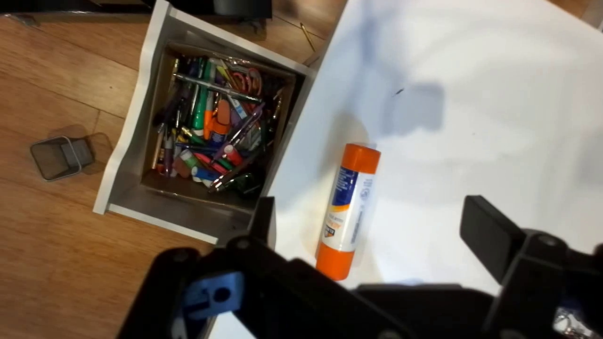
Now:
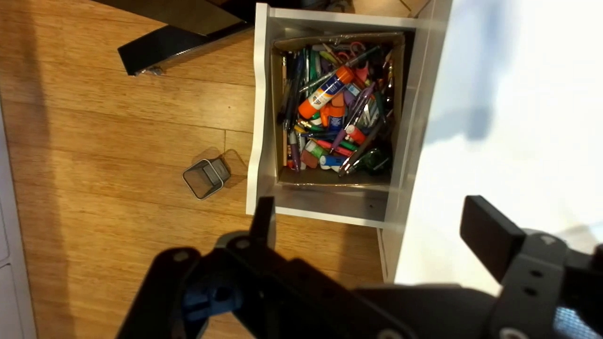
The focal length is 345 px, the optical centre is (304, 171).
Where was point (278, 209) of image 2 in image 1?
[132, 213]
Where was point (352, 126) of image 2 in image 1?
[231, 146]
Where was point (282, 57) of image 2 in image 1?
[175, 59]
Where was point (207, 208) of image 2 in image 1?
[55, 191]
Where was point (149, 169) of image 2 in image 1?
out of view
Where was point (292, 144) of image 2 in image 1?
[166, 148]
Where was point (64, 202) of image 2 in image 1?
out of view
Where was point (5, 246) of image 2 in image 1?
out of view
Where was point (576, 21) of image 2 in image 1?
[405, 122]
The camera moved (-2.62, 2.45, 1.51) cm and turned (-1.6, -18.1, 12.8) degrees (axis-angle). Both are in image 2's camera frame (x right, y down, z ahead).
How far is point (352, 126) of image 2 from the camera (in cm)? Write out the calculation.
Match in image 1: (231, 146)
Lens distortion: small
With the camera's turn undone = (231, 146) rotated by (1.6, 18.1, -12.8) degrees = (336, 141)
Shift in x = 336 - 352 = -16 px
Pixels from centre = 336 - 304 = 32 px
Depth = (focal length * move right - pixels from centre * move ahead) / shift = (345 * (-2.62) - 32 * 1.51) / (-16) = (-903.9 - 48.32) / (-16) = -952.22 / (-16) = 59.5 cm
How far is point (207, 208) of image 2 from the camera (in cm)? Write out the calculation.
Match in image 1: (55, 191)
Lens distortion: small
With the camera's turn undone = (55, 191) rotated by (1.6, 18.1, -12.8) degrees = (201, 215)
Shift in y = 215 - 208 = 7 px, too small to triangulate
Depth by eye: about 115.2 cm
